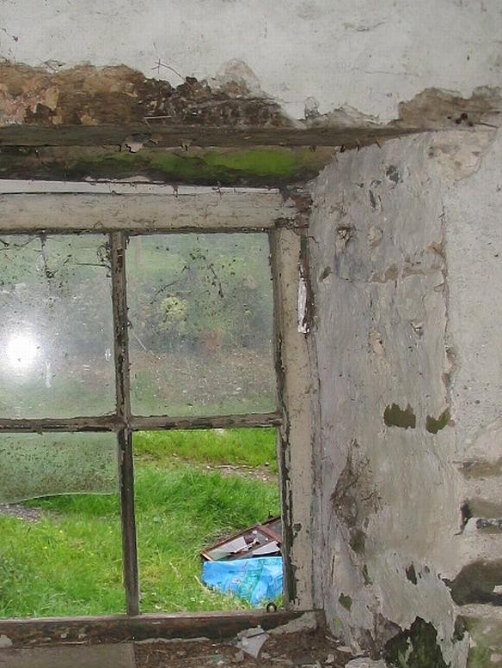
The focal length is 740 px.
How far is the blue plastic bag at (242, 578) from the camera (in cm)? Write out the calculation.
Opposite edges: (200, 579), (283, 573)
True size ~ 26.2 cm
Size in pixels = sqrt((283 - 200)**2 + (579 - 573)**2) = 83 px
Distance from the camera = focal length * true size / size in pixels = 740 * 26.2 / 83 = 233.6 cm
